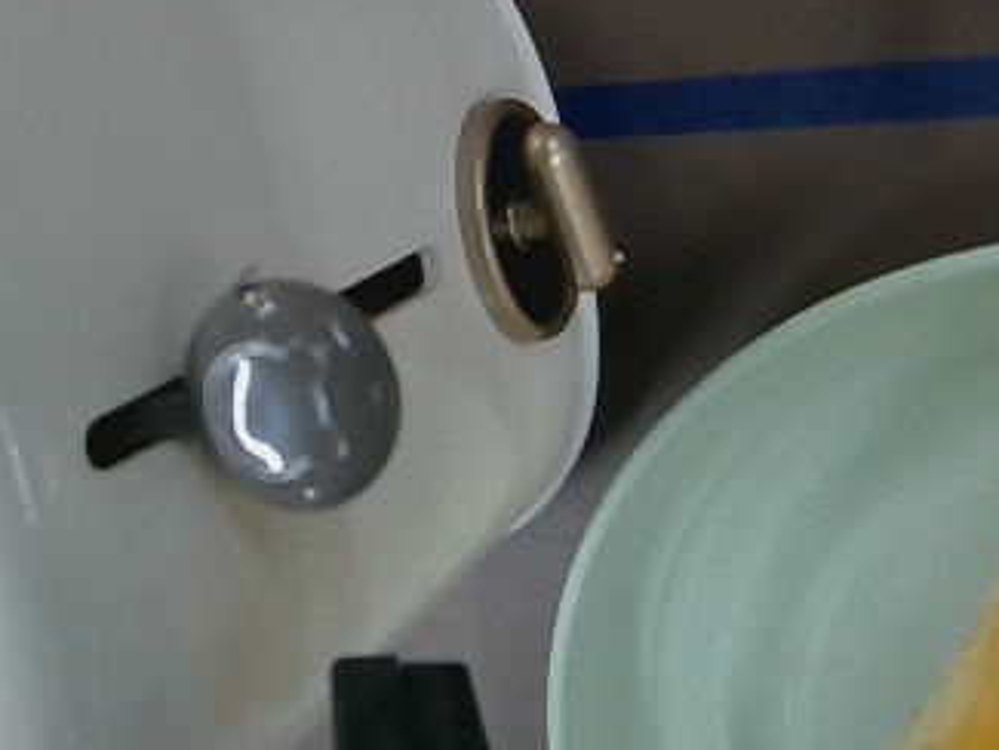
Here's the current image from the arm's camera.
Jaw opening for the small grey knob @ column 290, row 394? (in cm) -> 2.1 centimeters
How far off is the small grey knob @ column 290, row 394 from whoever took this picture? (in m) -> 0.143 meters
